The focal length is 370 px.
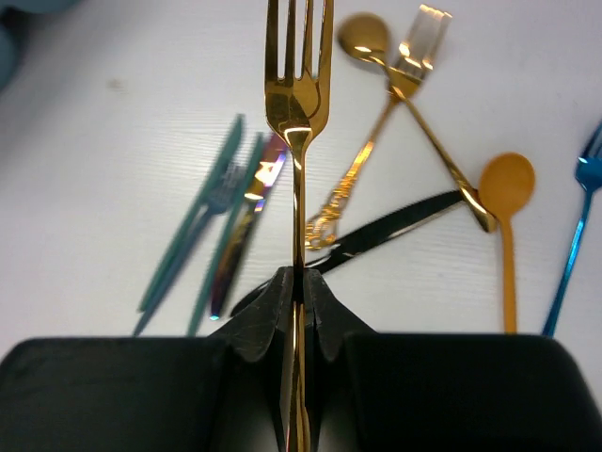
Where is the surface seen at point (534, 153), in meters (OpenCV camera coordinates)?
(0.174, -0.052, 0.269)

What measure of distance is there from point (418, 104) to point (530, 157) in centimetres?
9.1

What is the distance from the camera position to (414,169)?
0.28 meters

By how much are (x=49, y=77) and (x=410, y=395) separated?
0.44 m

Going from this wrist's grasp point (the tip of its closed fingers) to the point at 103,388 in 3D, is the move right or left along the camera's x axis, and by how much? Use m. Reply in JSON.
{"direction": "left", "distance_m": 0.016}

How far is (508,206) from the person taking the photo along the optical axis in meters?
0.26

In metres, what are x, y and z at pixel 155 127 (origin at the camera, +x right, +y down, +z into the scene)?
(-0.127, -0.087, 0.330)

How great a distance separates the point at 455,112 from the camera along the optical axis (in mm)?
282

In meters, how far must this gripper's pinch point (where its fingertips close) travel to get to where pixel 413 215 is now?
0.16

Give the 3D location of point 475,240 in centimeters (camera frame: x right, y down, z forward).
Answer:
(13.1, 1.2, 27.1)

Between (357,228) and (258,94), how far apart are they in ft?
0.46

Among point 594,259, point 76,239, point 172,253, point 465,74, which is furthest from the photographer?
point 76,239

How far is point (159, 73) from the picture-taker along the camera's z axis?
335mm

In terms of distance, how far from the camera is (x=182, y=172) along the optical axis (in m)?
0.32

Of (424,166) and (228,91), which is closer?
(424,166)

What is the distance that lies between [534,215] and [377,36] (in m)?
0.18

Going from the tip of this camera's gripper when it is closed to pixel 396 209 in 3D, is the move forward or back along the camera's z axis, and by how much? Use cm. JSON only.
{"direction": "forward", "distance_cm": 13.5}

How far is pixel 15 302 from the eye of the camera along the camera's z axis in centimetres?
34.1

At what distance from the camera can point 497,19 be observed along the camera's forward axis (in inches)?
11.12

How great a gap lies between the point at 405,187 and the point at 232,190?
13.9 cm

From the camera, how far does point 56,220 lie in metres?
0.34

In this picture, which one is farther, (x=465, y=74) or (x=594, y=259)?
(x=465, y=74)

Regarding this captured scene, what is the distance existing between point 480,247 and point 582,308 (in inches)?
3.06

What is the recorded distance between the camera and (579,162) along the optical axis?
0.858ft

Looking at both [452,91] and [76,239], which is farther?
[76,239]

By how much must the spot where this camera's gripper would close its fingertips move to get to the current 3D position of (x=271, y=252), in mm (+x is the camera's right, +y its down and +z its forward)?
(-21, 2, 151)

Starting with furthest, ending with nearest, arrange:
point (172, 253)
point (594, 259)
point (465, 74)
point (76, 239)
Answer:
point (76, 239)
point (172, 253)
point (465, 74)
point (594, 259)
